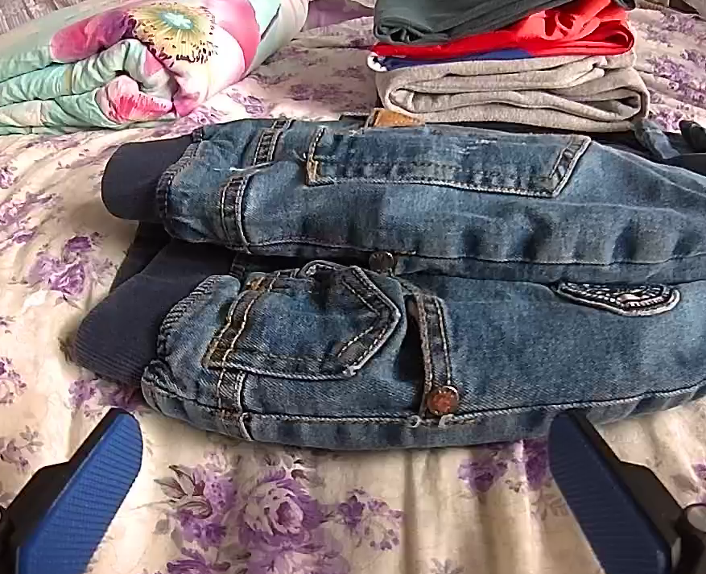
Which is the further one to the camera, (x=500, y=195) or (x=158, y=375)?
(x=500, y=195)

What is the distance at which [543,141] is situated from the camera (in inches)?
7.64

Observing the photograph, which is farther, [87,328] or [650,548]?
[87,328]

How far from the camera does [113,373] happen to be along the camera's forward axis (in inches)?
6.49

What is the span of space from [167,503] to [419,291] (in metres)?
0.11

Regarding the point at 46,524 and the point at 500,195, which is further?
the point at 500,195

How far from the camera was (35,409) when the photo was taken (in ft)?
0.50

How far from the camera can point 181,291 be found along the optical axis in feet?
0.60

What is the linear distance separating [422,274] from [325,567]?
4.18 inches

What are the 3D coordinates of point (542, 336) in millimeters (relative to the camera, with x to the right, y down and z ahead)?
(60, 16, 148)

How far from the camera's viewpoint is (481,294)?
171mm

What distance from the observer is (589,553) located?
12.0cm

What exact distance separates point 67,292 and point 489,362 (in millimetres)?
188

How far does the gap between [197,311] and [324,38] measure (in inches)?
23.23

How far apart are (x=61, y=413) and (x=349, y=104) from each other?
38.0 centimetres

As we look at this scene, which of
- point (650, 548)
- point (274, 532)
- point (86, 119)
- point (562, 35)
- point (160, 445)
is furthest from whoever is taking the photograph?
point (86, 119)

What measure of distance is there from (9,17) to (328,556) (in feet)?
3.36

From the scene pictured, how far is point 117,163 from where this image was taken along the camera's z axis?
0.20 meters

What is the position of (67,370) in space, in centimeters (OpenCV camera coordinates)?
(-11.4, 3.4, 17.3)

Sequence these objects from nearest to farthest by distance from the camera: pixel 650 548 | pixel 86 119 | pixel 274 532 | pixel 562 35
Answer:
pixel 650 548
pixel 274 532
pixel 562 35
pixel 86 119

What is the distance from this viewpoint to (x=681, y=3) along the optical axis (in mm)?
549

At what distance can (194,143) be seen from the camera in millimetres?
210

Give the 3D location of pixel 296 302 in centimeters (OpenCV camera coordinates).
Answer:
(-1.9, 0.5, 16.8)
